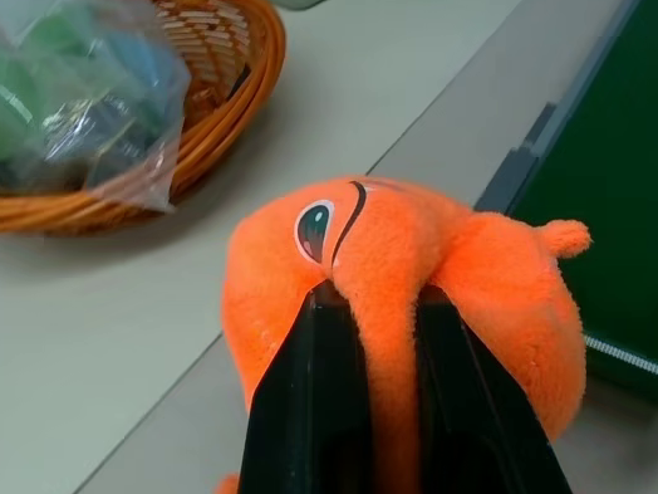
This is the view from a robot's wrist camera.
From the viewpoint of this photo, the point at (544, 55) is 38 centimetres away.
Of the point at (456, 89) and the point at (58, 456), the one farther from the camera is the point at (456, 89).
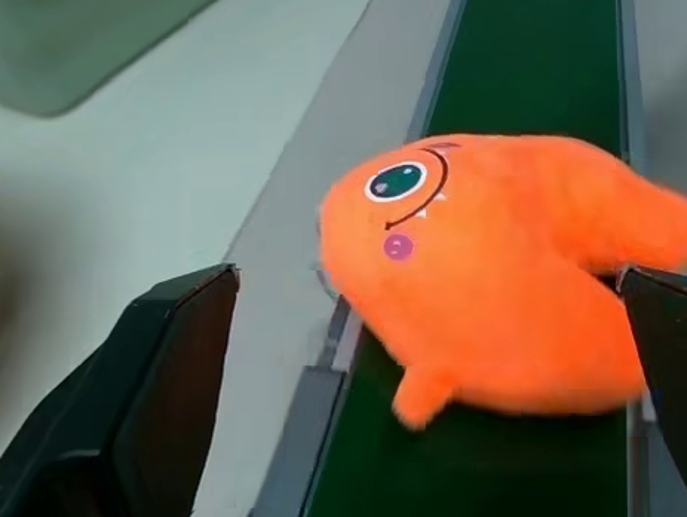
From the viewpoint of this photo, the point at (254, 242) is 31 centimetres away.
Of the point at (517, 140) and the point at (184, 323), the one farther from the camera is the point at (517, 140).
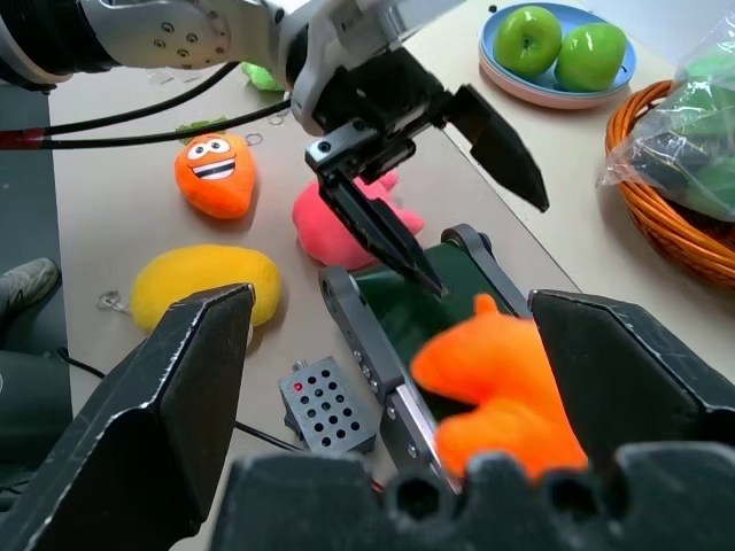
From the viewpoint of this photo, the point at (587, 172) is 47 centimetres away.
Of the point at (399, 126) and the point at (64, 160), the one farther from the camera is the point at (64, 160).
